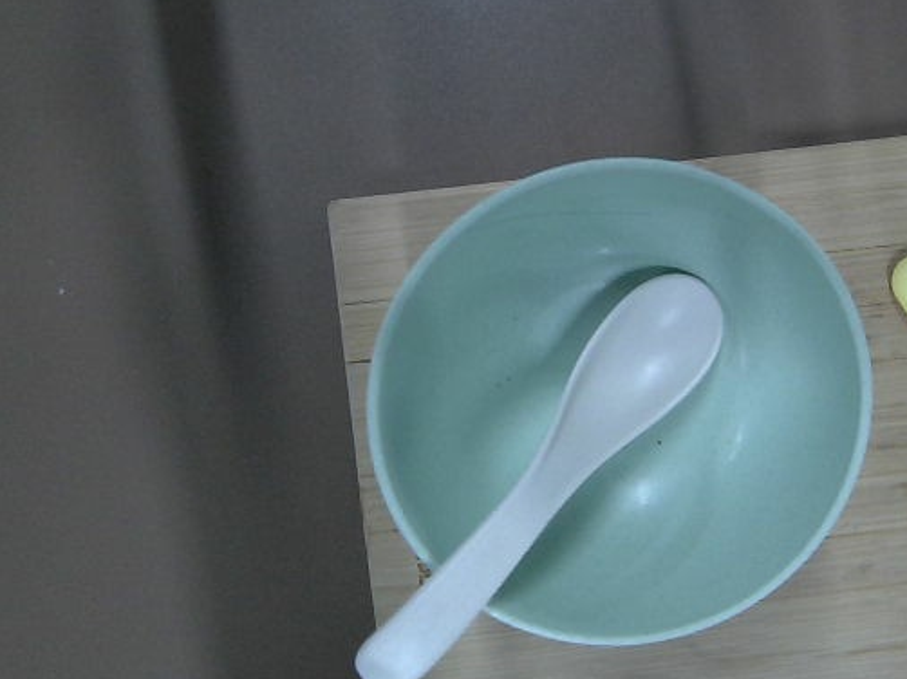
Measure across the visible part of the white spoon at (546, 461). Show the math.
True span ≈ 14.7 cm
Edges: (356, 666), (708, 289)
Span in pixels = √((708 - 356)² + (666 - 289)²) = 516 px
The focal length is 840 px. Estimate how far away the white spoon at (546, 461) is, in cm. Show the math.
Depth = focal length × true span / span in pixels = 840 × 14.7 / 516 = 23.9 cm
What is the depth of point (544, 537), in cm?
25.4
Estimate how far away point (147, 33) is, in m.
0.336
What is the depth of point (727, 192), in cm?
21.6
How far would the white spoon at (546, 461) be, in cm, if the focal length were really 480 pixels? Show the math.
Depth = focal length × true span / span in pixels = 480 × 14.7 / 516 = 13.7 cm
